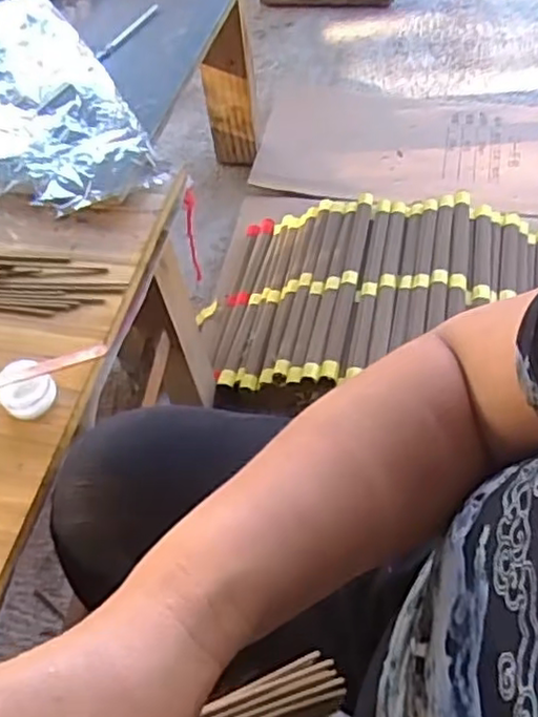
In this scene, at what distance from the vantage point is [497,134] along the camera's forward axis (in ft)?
3.929

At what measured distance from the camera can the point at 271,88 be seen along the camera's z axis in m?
1.351

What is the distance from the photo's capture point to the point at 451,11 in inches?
57.32

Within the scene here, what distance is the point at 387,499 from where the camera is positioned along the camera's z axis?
27.3 centimetres

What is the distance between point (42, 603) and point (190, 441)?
524mm

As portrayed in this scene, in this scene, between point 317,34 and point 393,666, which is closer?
point 393,666

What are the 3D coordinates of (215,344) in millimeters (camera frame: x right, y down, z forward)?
(-76, -21, 988)

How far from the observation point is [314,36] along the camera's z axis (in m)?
1.451

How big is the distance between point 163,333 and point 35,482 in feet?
0.996

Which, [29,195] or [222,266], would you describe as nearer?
[29,195]

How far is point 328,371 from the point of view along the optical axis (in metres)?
0.832

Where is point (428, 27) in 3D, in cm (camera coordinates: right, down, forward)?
(33.9, -70.6, 142.0)

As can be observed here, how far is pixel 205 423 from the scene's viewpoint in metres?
0.458

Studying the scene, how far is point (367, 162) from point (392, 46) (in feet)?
1.203

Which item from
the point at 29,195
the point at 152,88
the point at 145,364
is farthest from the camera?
the point at 145,364

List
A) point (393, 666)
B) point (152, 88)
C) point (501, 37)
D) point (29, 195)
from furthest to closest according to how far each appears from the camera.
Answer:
point (501, 37), point (152, 88), point (29, 195), point (393, 666)

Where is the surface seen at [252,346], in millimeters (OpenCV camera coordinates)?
(-22, -17, 954)

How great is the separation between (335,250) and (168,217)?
38.5 cm

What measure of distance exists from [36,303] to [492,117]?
0.978m

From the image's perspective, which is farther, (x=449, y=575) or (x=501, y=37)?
(x=501, y=37)

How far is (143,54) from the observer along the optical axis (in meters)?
0.701

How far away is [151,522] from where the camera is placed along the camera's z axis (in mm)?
431

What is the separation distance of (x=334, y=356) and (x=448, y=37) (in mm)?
916
